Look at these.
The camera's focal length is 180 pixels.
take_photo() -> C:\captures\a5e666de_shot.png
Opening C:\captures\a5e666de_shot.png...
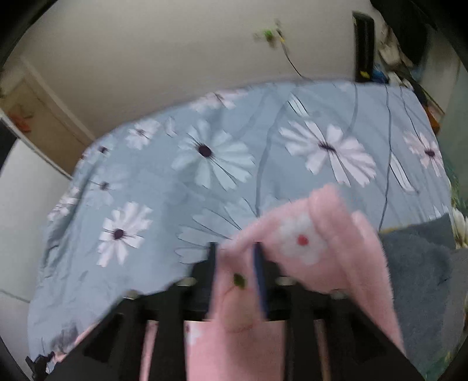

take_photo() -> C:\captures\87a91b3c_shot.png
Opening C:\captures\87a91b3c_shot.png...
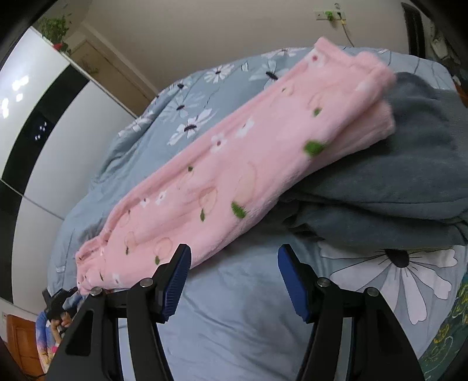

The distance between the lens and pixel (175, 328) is 218 mm.
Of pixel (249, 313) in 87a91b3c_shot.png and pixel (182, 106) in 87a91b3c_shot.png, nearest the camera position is pixel (249, 313) in 87a91b3c_shot.png.
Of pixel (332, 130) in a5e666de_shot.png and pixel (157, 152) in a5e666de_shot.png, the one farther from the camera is pixel (157, 152) in a5e666de_shot.png.
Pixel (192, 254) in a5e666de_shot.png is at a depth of 271 mm.
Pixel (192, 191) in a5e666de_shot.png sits 328 mm from the camera.
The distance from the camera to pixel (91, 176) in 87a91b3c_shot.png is 1048 mm.
